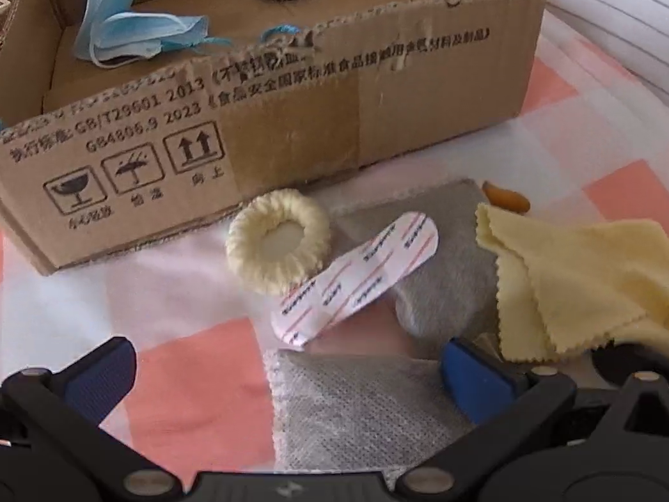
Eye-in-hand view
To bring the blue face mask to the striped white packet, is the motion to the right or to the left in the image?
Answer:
right
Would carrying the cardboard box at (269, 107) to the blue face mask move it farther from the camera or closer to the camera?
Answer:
farther
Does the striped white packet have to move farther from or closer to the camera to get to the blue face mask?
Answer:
farther
